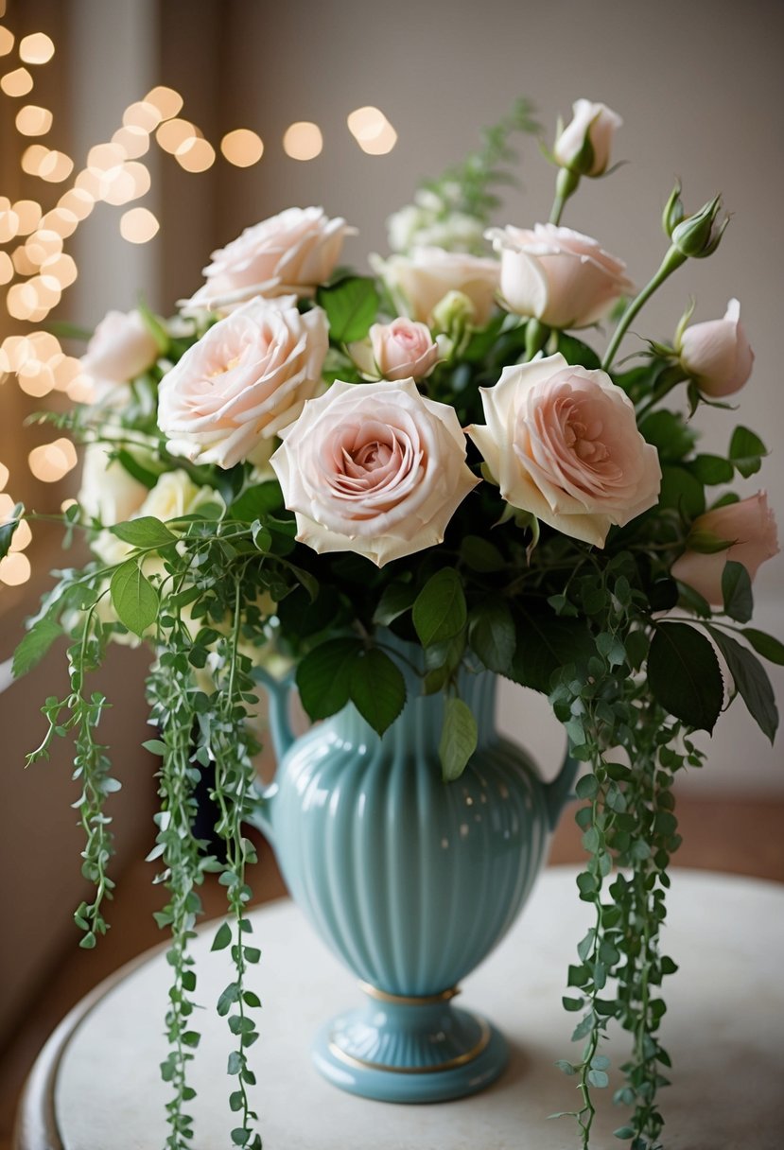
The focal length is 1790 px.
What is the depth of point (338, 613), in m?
0.944
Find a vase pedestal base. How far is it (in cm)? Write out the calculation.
Pixel: (409, 1050)
Endpoints: (313, 1048), (508, 1053)
Apparent span = √((508 - 313)² + (1053 - 1048)²) = 195 px
Actual span ≈ 11.0 cm
Distance = focal length × actual span / apparent span = 1790 × 11.0 / 195 = 101.0 cm
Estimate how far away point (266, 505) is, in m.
0.913
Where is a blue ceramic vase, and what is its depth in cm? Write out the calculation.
Pixel: (409, 879)
Endpoints: (395, 640), (416, 1100)
Apparent span = √((416 - 395)² + (1100 - 640)²) = 460 px
Actual span ≈ 25.2 cm
Distance = focal length × actual span / apparent span = 1790 × 25.2 / 460 = 98.1 cm
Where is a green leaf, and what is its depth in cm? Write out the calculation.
Pixel: (750, 682)
Endpoints: (716, 627), (775, 736)
Apparent span = √((775 - 716)² + (736 - 627)²) = 124 px
Actual span ≈ 6.0 cm
Distance = focal length × actual span / apparent span = 1790 × 6.0 / 124 = 86.6 cm
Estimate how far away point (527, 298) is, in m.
0.932
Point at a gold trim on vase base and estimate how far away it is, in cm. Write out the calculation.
Pixel: (416, 1069)
Endpoints: (331, 1054), (484, 1048)
Apparent span = √((484 - 331)² + (1054 - 1048)²) = 153 px
Actual span ≈ 8.6 cm
Distance = focal length × actual span / apparent span = 1790 × 8.6 / 153 = 100.6 cm
